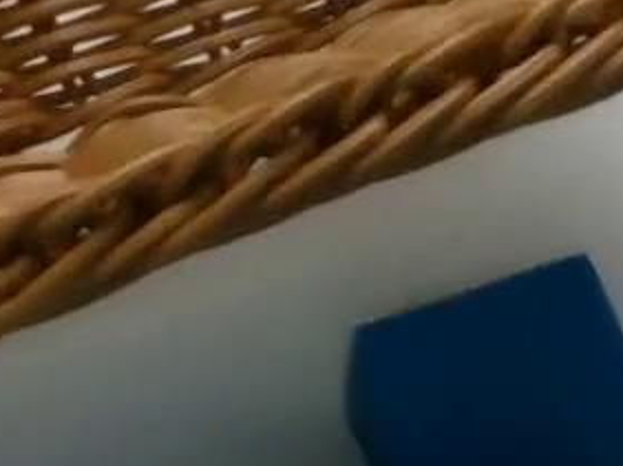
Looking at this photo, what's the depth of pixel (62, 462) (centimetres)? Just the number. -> 29.7
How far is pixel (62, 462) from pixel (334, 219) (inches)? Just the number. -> 3.4
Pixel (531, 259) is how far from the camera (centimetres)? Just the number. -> 32.2
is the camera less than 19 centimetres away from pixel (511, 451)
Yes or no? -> no
